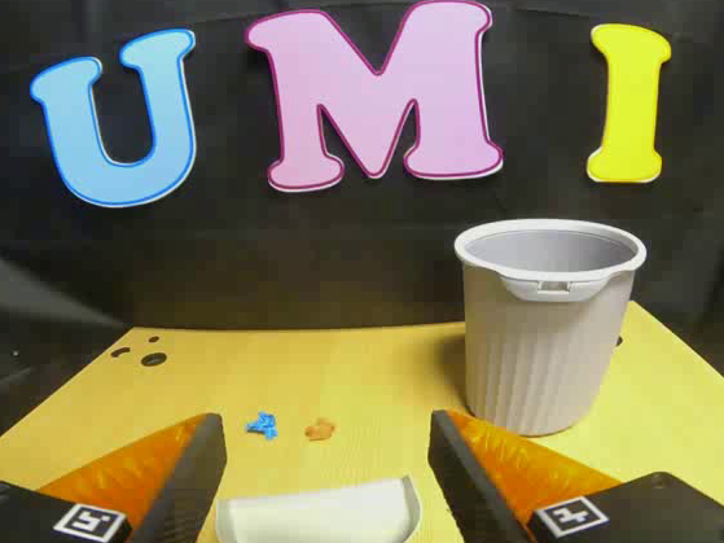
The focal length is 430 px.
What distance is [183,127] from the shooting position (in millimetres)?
579

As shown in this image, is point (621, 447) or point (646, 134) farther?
point (646, 134)

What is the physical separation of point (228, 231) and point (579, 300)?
0.55m

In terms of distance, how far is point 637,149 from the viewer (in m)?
0.60

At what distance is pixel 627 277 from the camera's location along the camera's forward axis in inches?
14.29

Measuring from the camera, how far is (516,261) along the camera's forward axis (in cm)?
55.7

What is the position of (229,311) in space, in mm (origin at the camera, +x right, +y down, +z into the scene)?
(-246, 89, 748)

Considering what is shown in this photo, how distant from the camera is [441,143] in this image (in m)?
0.60

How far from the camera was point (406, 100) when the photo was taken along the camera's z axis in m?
0.57

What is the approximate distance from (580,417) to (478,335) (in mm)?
207

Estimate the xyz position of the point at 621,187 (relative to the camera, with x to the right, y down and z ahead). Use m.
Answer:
(0.473, -0.159, 0.631)

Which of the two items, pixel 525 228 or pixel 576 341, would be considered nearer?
pixel 576 341

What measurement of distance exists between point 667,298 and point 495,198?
51.1cm

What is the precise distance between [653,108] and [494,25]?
341 millimetres

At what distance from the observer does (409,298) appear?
2.423 ft

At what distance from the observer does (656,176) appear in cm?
61.8
